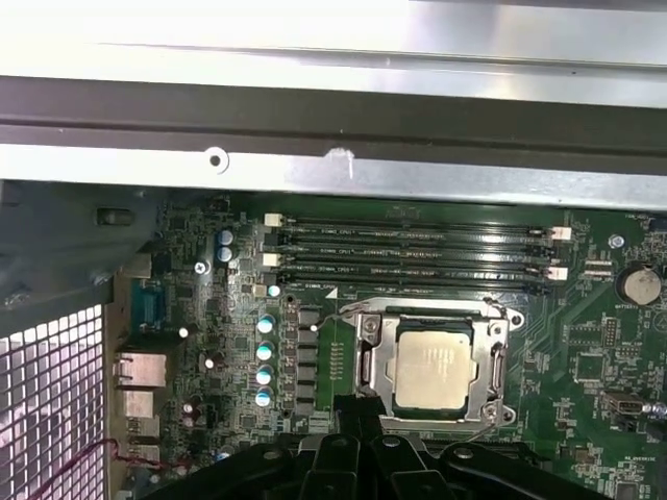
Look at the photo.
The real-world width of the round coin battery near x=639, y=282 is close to 24 mm.
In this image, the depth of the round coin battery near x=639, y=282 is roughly 226 mm.
